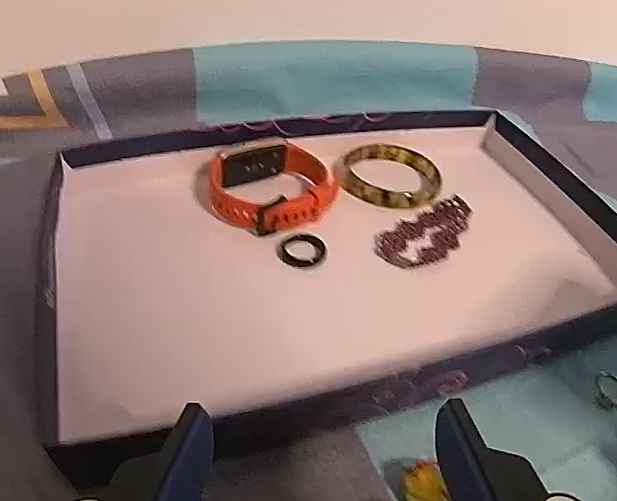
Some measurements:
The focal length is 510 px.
[request] Give the depth of the spot at x=363, y=200 relative to the camera.
[reply] 29.0 cm.
[request] i need the depth for the spot at x=278, y=211
[reply] 25.1 cm.
[request] Which lies at the greater depth: the spot at x=564, y=485 or the spot at x=536, y=102?
[reply] The spot at x=536, y=102.
[request] Would the spot at x=204, y=314 be more than 9 cm from the camera in this shot?
[reply] Yes.
[request] How far is the spot at x=289, y=28 to the spot at x=204, y=314?
[reply] 26.1 cm.
[request] I need to know which of the spot at x=478, y=248 and the spot at x=289, y=28 is farther from the camera.
[reply] The spot at x=289, y=28.
